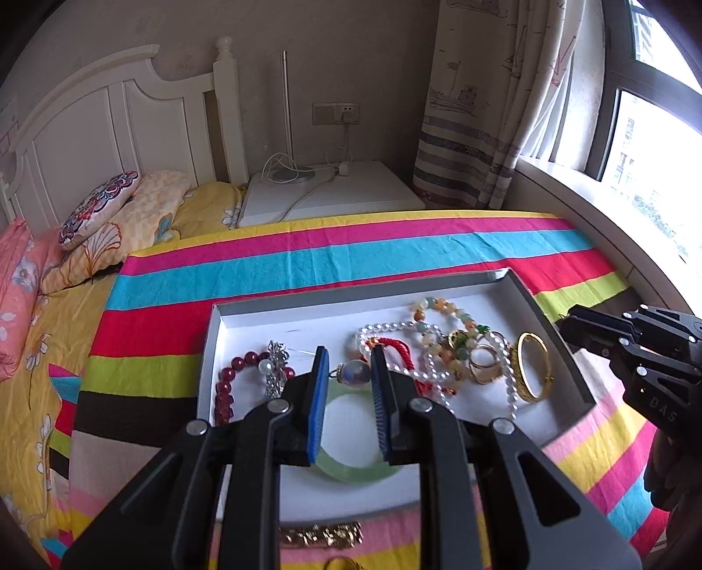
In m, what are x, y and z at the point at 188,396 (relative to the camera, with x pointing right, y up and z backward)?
(-0.131, -0.088, -0.179)

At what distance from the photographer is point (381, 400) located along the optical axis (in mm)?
86

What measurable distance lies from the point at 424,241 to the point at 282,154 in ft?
2.357

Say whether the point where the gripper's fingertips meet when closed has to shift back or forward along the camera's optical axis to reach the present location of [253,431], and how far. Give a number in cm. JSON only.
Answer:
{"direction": "back", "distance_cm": 6.5}

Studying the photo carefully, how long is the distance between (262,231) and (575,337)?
0.359 m

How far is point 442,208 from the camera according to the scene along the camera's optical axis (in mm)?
790

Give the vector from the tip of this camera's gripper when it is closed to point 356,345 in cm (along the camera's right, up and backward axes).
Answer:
(0.5, -1.0, -8.1)

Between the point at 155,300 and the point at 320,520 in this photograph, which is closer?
the point at 320,520

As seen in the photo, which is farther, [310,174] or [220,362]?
[310,174]

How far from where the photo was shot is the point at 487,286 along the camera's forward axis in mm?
258

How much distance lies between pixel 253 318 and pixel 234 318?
17 millimetres

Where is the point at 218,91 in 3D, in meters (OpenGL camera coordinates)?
(-0.441, 0.656, -0.645)

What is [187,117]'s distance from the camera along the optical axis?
2.234 feet

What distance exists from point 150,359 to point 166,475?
0.207 m

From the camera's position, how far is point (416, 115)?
90.2 centimetres

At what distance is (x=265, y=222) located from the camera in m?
0.644

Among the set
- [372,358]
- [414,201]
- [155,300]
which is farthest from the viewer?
[414,201]

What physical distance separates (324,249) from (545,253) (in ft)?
1.080

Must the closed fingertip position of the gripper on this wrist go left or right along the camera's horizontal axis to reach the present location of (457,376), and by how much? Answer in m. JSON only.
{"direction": "right", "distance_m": 0.082}

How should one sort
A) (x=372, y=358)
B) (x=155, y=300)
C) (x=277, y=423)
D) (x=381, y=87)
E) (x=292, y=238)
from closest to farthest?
(x=277, y=423), (x=372, y=358), (x=155, y=300), (x=292, y=238), (x=381, y=87)

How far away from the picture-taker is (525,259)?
0.318 m

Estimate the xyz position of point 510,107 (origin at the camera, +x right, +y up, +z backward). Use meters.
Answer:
(0.388, 0.440, -0.461)

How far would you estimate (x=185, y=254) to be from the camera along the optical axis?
12.25 inches

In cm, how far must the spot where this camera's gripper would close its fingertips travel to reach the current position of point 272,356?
7.8

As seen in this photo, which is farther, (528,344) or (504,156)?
(504,156)

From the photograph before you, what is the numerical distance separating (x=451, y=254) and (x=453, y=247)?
0.015 meters

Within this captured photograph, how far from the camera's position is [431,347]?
0.208 m
